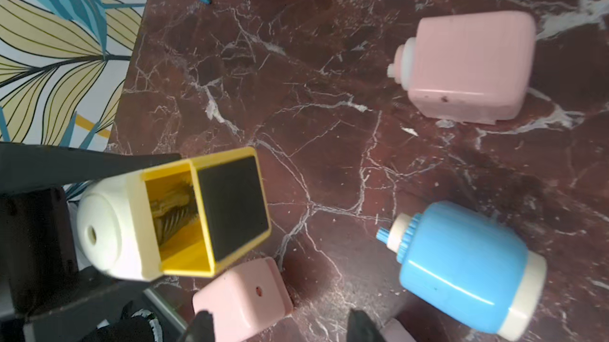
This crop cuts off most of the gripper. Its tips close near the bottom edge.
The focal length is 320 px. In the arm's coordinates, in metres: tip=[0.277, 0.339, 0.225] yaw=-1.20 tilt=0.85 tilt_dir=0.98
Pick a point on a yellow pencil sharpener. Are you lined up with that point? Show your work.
Yellow pencil sharpener: pixel (173, 218)
Spot straight below the gripper: (396, 265)
Error right in the image ≈ -0.090 m
Error up in the image ≈ 0.028 m
Image right, in the arm's axes = (cos(yaw), sin(yaw)) = (cos(-1.20), sin(-1.20)) = (0.362, -0.932)
Image up, in the arm's axes = (-sin(yaw), cos(yaw)) = (0.932, 0.362)
Move = error right × image right + error up × image up = -0.090 × (0.362, -0.932) + 0.028 × (0.932, 0.362) = (-0.006, 0.094) m
Goal = tip + move = (0.277, 0.339) + (-0.006, 0.094) = (0.271, 0.433) m
Distance to move = √((-0.006)² + 0.094²) = 0.094 m
Lined up (within 0.02 m)? 0.094 ≥ 0.02, so no
